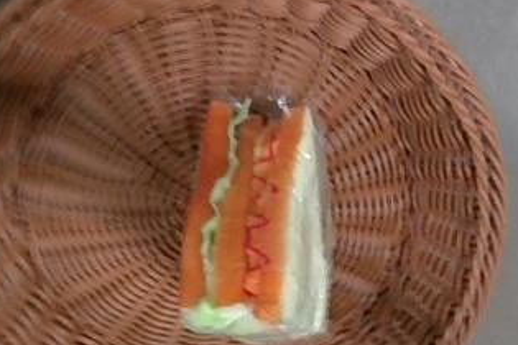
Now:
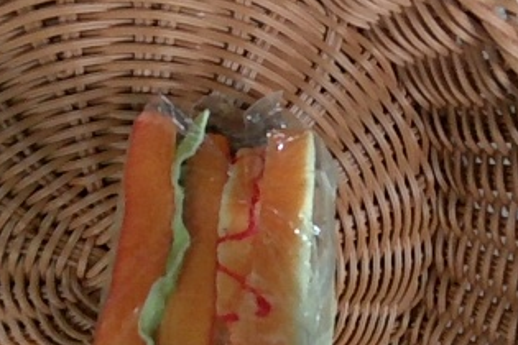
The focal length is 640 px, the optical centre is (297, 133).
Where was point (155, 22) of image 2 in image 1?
[220, 52]
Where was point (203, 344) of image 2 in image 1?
[243, 208]
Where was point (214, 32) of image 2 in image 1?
[254, 56]
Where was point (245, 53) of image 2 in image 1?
[273, 67]
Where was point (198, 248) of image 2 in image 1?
[242, 166]
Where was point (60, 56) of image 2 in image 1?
[168, 74]
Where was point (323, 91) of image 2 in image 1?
[322, 89]
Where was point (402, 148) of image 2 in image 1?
[378, 125]
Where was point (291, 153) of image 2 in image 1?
[295, 117]
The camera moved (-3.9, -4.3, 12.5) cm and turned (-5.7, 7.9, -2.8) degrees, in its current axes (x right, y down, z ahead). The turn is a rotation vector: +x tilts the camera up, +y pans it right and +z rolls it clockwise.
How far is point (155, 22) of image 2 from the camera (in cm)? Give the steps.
Same point in image 1: (220, 52)
Lens distortion: small
With the camera's turn undone = (220, 52) rotated by (5.7, -7.9, 2.8) degrees = (132, -23)
Parallax in y = -23 - 22 = -45 px
Pixels from centre = -23 - 133 = -156 px
Depth = (focal length × move down - pixels from centre × move ahead) / parallax = (640 × (-4.3) - (-156) × 12.5) / (-45) = (-2752 - (-1950)) / (-45) = -802 / (-45) = 17.8 cm
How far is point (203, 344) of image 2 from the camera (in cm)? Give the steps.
Same point in image 1: (243, 208)
Lens distortion: small
With the camera's turn undone = (243, 208) rotated by (5.7, -7.9, 2.8) degrees = (151, 140)
Parallax in y = 140 - 344 = -204 px
Pixels from centre = 140 - 133 = 7 px
Depth = (focal length × move down - pixels from centre × move ahead) / parallax = (640 × (-4.3) - 7 × 12.5) / (-204) = (-2752 - 87.5) / (-204) = -2839.5 / (-204) = 13.9 cm
